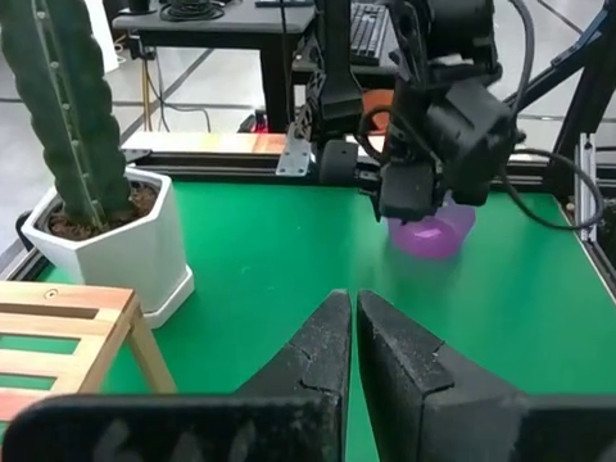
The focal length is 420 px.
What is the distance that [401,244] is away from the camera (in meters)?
0.570

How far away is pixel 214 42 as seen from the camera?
3.339 ft

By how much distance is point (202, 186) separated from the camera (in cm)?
71.1

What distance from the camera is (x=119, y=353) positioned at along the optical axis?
1.504ft

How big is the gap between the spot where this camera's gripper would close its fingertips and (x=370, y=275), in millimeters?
438

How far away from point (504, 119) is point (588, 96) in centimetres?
35.7

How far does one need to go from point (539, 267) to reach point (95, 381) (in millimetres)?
525

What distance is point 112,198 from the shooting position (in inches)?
16.15

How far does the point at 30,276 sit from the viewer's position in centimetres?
53.8

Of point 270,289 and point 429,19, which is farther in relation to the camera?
point 270,289

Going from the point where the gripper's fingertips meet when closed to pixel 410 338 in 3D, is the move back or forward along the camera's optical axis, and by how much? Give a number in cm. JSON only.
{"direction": "back", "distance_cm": 3.3}

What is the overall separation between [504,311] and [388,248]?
0.168m

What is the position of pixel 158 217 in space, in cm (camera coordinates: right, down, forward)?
(-14.8, -1.3, 41.4)

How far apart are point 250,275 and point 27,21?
34.4 centimetres

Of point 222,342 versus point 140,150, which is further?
point 140,150

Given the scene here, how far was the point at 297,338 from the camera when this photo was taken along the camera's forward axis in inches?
3.04

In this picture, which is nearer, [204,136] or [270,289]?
[270,289]

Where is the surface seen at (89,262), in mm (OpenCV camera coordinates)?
(-205, 30, 392)

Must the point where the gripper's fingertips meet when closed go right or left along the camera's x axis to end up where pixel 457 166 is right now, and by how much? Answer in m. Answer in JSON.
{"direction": "right", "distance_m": 0.110}

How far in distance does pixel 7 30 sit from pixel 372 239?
17.89 inches

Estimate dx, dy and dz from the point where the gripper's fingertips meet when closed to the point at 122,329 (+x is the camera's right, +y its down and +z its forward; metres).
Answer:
(-0.138, 0.047, 0.174)

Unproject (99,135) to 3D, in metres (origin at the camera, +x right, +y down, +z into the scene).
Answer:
(-0.187, -0.086, 0.375)

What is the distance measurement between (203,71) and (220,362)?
346.3cm

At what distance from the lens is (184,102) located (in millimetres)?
3012

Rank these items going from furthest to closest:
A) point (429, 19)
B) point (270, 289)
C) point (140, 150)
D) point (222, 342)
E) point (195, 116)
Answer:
point (195, 116) > point (140, 150) > point (270, 289) > point (222, 342) > point (429, 19)

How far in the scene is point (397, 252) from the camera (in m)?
0.571

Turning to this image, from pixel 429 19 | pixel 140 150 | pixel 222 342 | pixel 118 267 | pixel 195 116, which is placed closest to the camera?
pixel 429 19
